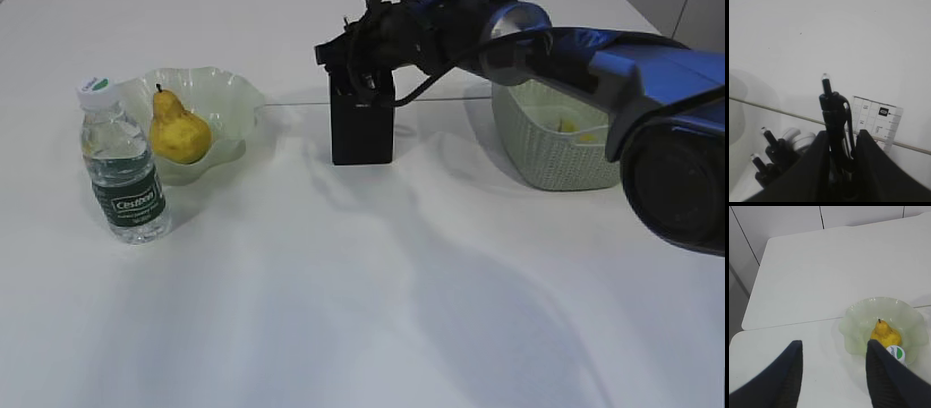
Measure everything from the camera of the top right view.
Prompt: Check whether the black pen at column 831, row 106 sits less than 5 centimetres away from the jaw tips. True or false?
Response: True

